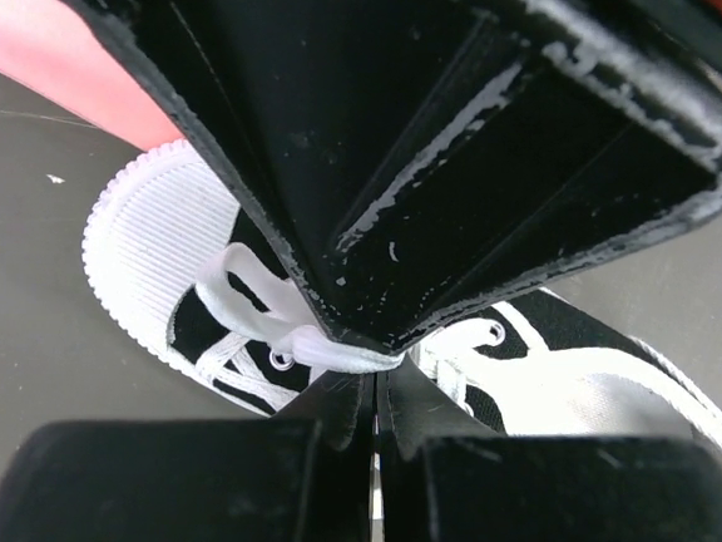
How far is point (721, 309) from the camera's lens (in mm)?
225

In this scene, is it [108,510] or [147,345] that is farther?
[147,345]

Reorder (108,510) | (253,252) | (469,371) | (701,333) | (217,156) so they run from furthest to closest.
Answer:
(701,333), (253,252), (469,371), (217,156), (108,510)

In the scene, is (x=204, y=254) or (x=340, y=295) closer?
(x=340, y=295)

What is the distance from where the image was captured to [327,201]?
0.241 feet

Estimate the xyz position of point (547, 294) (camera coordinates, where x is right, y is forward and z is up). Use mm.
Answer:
(63, 163, -8)

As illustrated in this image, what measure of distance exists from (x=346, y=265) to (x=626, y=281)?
0.186 m

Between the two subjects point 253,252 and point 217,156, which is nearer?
point 217,156

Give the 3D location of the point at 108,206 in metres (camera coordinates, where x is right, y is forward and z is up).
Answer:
(-0.084, 0.165, 0.022)

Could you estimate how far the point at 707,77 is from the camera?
40mm

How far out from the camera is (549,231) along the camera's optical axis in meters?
0.060

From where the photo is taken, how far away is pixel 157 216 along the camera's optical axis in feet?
0.544

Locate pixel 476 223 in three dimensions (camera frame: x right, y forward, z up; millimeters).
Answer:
(16, 66, 6)

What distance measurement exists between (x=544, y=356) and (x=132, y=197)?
140 millimetres

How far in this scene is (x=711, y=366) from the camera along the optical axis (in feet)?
0.731

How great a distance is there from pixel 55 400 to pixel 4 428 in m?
0.021

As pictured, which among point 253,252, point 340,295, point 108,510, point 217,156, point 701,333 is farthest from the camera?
point 701,333

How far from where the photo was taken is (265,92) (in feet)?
0.204

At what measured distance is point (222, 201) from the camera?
0.169 m

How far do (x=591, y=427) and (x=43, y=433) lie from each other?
187mm

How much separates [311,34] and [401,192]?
0.023 meters

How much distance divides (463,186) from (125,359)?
7.10 inches

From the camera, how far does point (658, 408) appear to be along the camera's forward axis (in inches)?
6.86
